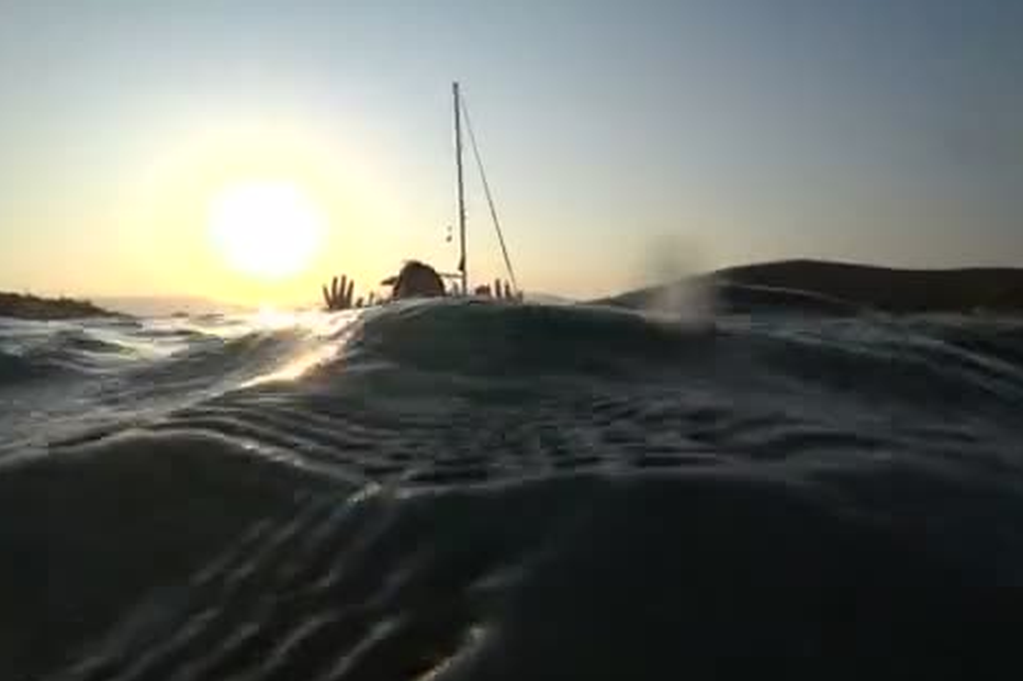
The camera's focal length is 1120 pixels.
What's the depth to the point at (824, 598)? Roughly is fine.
About 1.6 m.
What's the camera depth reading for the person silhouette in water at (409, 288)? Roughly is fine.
About 4.3 m.
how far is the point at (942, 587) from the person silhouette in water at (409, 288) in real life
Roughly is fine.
About 2.9 m.
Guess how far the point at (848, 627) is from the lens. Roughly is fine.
About 1.6 m.
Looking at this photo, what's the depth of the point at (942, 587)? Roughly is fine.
About 1.7 m.
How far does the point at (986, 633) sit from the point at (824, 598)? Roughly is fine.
About 0.2 m.
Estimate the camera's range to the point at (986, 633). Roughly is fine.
About 1.6 m.
